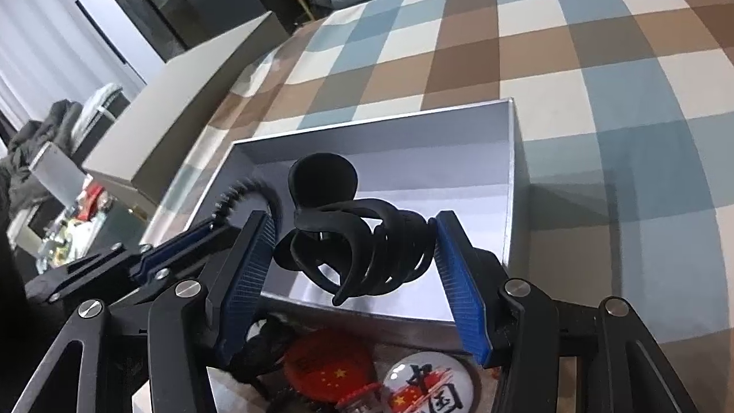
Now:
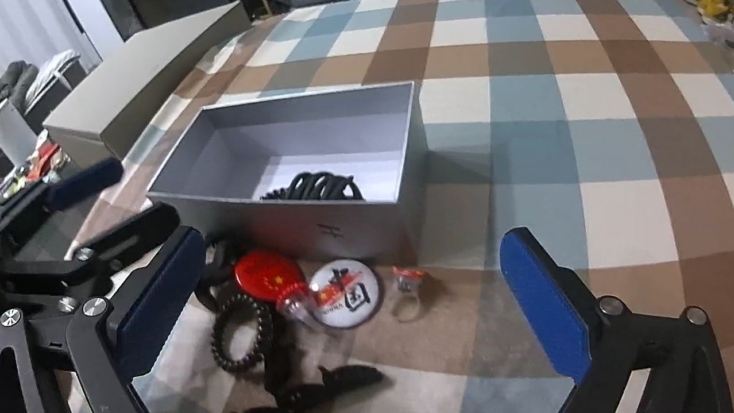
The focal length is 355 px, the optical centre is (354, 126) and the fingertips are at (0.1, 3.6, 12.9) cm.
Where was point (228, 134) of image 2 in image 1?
[273, 170]
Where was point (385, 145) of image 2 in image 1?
[472, 178]
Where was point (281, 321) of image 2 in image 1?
out of view
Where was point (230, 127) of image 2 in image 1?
[273, 162]
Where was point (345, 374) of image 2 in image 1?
out of view
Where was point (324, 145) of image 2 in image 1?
[396, 181]
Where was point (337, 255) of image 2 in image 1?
[420, 346]
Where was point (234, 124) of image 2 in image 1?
[278, 158]
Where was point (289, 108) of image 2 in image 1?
[348, 138]
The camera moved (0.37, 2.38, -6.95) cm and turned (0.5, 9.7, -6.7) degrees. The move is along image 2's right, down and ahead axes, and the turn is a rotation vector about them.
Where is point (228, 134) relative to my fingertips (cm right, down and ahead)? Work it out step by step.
In image 1: (273, 170)
Lens distortion: too large to triangulate
Estimated depth ~ 29.9 cm
Right of the camera ~ -11.1 cm
Down from the camera ~ 0.6 cm
Offset = (right, down, depth) - fingertips = (-11.1, 0.6, 29.9) - (0.1, 3.6, 12.9) = (-11.2, -3.0, 17.0) cm
Would closing now pinch that exact spot? no
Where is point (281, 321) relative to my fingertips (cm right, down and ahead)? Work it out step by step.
In image 1: out of view, so can't triangulate
Estimated depth ~ 18.3 cm
Right of the camera ~ -4.3 cm
Down from the camera ~ 11.5 cm
Offset = (right, down, depth) - fingertips = (-4.3, 11.5, 18.3) - (0.1, 3.6, 12.9) = (-4.4, 7.9, 5.4) cm
Would closing now pinch that exact spot? no
